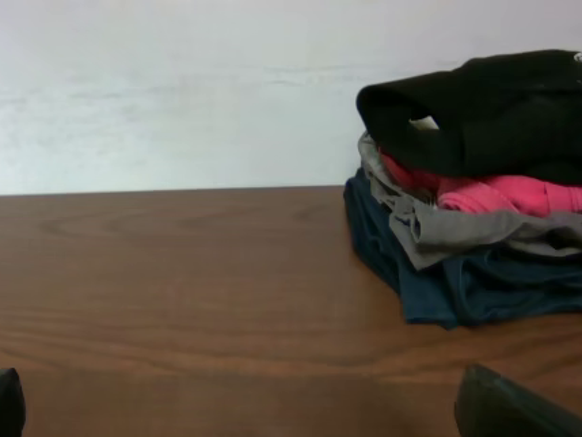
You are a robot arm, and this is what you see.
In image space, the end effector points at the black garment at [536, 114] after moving up.
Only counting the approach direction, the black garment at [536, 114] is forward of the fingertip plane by 272 millimetres.
